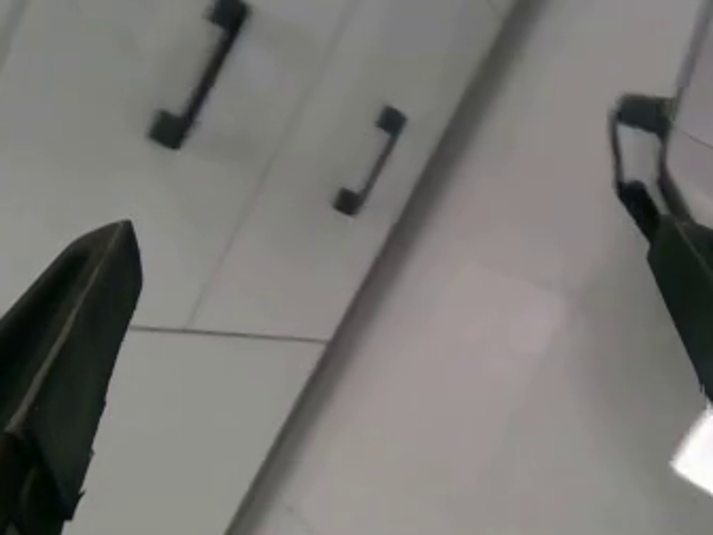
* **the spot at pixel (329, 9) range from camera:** 0.512 m
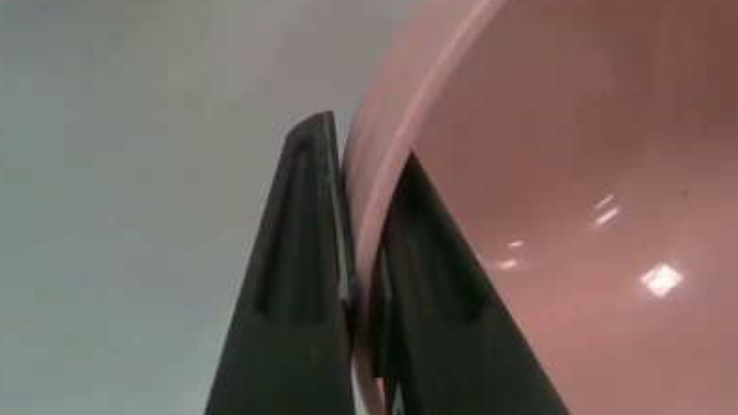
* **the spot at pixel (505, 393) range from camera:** 0.075 m
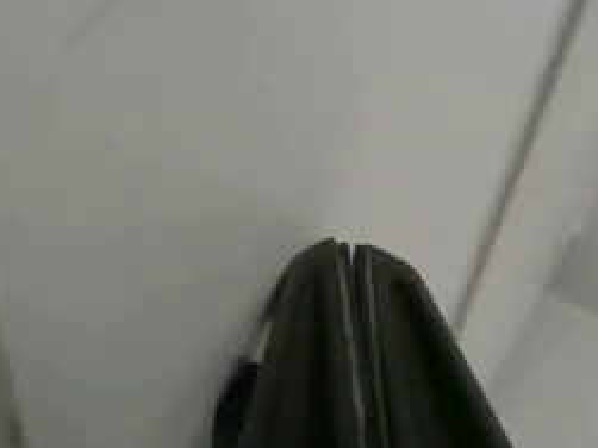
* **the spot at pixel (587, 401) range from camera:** 1.094 m
